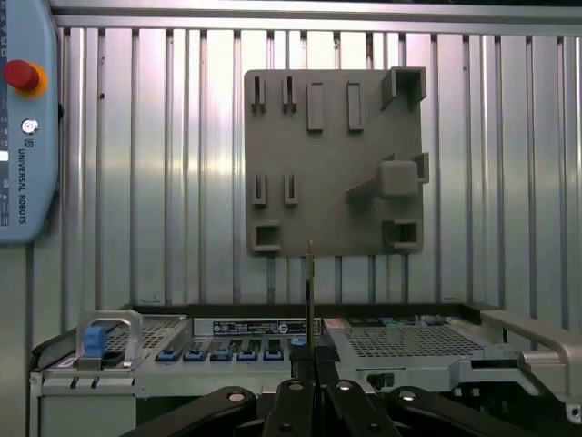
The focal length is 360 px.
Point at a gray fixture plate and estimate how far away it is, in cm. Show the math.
Position in the image: (320, 150)
Opposite edges: (334, 70), (338, 255)
Apparent span = √((338 − 334)² + (255 − 70)²) = 185 px
True span ≈ 21.7 cm
Depth = focal length × true span ÷ apparent span = 360 × 21.7 ÷ 185 = 42.2 cm
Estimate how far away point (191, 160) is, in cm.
42.1
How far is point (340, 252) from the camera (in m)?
0.420
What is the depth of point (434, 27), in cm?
43.5
